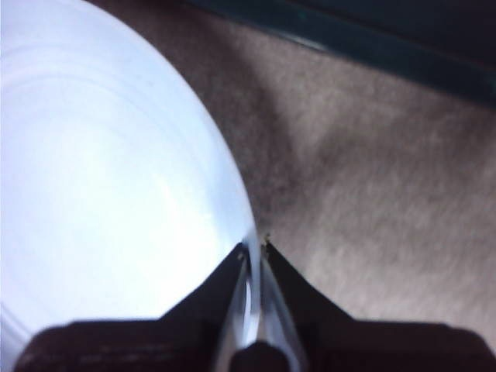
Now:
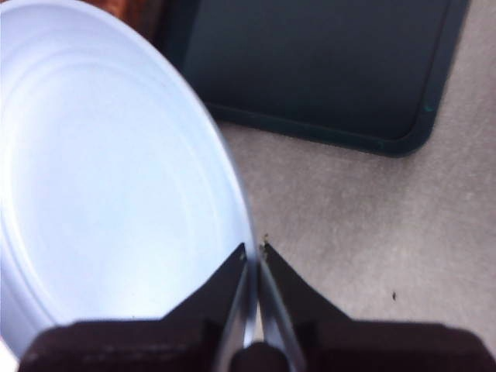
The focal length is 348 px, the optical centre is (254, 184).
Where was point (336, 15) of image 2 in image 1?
out of view
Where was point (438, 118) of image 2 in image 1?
out of view
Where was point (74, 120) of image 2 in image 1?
out of view
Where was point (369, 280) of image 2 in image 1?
hidden
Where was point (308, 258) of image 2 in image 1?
hidden
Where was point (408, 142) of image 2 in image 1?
out of view
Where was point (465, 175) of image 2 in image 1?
out of view
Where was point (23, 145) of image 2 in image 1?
out of view
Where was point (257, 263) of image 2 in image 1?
on the gripper
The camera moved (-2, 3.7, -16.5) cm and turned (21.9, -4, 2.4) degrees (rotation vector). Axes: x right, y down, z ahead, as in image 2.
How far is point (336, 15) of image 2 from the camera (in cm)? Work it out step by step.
Match in image 1: out of view, so can't triangulate
Depth ≈ 29.7 cm
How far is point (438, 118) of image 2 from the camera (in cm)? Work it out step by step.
Match in image 1: out of view, so can't triangulate
Depth ≈ 26.2 cm
